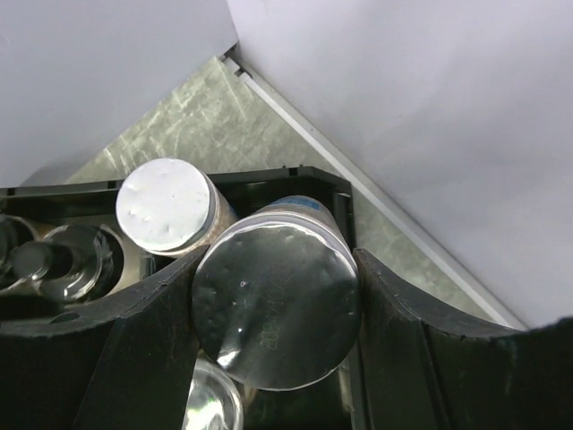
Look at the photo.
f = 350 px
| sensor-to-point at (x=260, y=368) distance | 12 centimeters |
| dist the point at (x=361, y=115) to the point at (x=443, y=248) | 16 centimeters |
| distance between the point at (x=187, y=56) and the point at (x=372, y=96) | 22 centimeters |
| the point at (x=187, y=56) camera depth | 38 centimeters |
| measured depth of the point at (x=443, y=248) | 35 centimeters |
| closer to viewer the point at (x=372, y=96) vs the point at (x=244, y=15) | The point at (x=372, y=96) |
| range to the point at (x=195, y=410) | 20 centimeters |
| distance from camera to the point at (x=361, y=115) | 31 centimeters |
